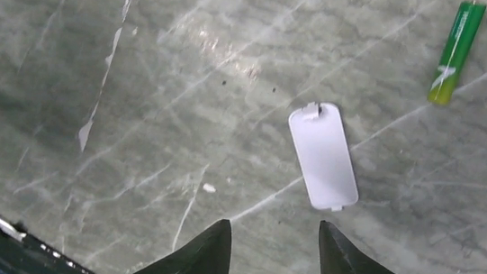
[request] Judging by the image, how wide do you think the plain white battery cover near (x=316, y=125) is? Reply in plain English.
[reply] For the plain white battery cover near (x=316, y=125), the width is 0.027 m.
